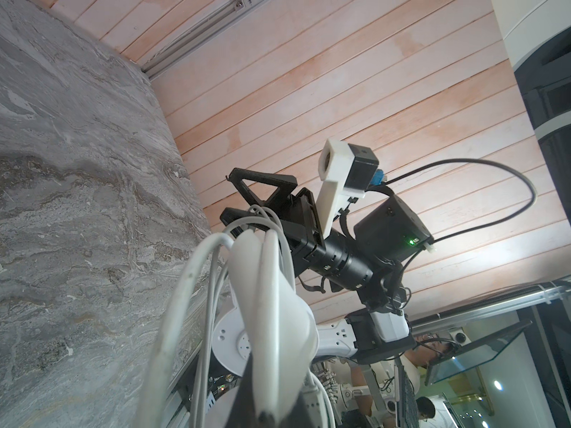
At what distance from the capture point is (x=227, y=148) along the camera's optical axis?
78.8 centimetres

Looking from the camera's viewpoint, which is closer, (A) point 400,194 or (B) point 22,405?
(B) point 22,405

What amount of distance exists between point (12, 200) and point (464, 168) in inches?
37.99

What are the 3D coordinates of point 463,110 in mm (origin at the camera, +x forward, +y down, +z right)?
(708, -265, 484)

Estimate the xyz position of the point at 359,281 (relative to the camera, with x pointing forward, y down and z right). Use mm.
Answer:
(319, 82, 95)

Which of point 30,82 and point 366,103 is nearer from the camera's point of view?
point 30,82

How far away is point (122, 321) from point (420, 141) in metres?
0.82

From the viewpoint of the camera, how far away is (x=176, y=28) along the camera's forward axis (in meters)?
0.69

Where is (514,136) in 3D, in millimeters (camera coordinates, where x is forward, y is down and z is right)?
(699, -194, 610)

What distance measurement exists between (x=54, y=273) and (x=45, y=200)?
0.334 feet

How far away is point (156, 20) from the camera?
2.088 feet

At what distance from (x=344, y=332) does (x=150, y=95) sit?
80.4 centimetres

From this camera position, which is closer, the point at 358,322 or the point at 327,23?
the point at 358,322

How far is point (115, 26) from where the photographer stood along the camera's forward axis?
59.1cm

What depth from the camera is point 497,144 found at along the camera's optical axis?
706 millimetres

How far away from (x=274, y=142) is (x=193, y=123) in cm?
28.1

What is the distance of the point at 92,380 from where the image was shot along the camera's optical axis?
0.29 m

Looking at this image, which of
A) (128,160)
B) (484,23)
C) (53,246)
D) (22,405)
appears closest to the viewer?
(22,405)

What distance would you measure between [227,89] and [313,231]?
2.223ft

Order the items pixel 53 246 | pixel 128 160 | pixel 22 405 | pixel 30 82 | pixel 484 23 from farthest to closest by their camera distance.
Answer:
pixel 484 23
pixel 128 160
pixel 30 82
pixel 53 246
pixel 22 405

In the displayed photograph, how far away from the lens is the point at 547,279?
71.1 centimetres

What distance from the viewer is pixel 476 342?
56.9 cm

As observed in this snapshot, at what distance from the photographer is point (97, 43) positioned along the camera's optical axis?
1.831ft
